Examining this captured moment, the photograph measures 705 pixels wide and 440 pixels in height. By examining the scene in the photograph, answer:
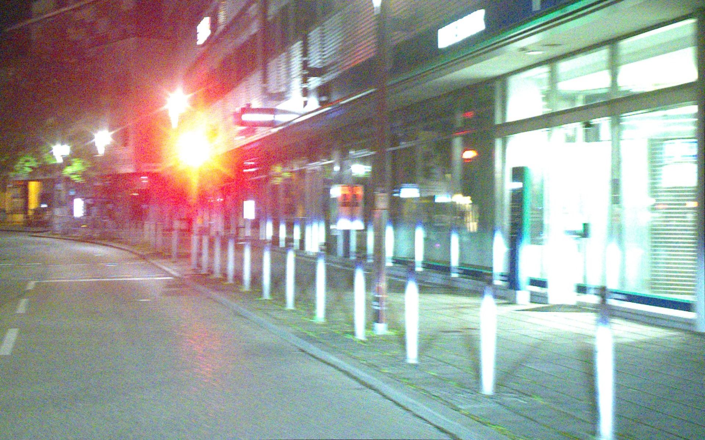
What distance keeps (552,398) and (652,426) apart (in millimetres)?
1242

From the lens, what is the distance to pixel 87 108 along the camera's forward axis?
73585 mm

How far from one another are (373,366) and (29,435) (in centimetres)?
362

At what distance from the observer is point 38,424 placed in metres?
8.93

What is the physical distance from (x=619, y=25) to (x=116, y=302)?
9654 millimetres

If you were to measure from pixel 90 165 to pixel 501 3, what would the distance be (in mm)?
57328

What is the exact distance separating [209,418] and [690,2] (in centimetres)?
696

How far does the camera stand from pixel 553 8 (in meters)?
13.3

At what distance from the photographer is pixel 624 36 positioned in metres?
15.3

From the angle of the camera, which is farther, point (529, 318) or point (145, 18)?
point (145, 18)

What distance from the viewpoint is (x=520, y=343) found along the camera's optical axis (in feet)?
43.0

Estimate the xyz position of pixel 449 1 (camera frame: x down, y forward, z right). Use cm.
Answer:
(-308, 1814, 144)

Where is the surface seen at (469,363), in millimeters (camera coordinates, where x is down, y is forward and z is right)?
(1321, 11299, 1074)

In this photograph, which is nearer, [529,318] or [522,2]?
[522,2]

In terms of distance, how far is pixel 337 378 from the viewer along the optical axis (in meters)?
11.1

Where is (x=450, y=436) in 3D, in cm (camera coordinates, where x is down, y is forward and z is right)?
(145, 827, 66)

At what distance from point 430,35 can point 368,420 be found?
11241mm

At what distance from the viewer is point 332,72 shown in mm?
26058

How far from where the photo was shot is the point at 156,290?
23.1m

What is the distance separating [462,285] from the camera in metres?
22.3

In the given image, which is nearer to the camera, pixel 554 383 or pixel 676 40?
pixel 554 383

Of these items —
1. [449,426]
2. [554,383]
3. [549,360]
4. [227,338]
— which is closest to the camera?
[449,426]

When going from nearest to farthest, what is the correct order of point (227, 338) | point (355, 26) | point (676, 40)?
point (227, 338), point (676, 40), point (355, 26)
